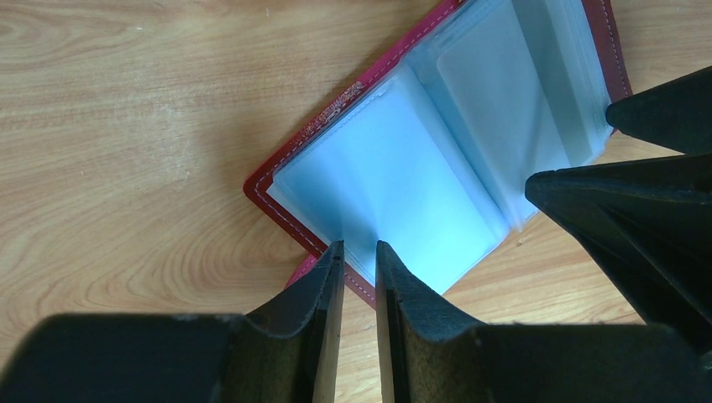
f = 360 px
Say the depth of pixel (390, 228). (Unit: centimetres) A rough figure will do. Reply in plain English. Pixel (390, 228) appears at a camera distance of 15 cm.
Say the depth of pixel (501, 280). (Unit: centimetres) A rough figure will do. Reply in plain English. Pixel (501, 280) appears at a camera distance of 19 cm.
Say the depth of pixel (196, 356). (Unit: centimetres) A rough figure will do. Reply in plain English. Pixel (196, 356) appears at a camera distance of 3 cm.
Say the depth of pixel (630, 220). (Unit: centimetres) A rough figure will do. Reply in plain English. Pixel (630, 220) appears at a camera distance of 11 cm.
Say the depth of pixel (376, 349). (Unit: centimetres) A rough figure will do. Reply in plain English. Pixel (376, 349) appears at a camera distance of 18 cm.
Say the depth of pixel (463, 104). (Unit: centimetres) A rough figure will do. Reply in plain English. Pixel (463, 104) appears at a camera distance of 14 cm.
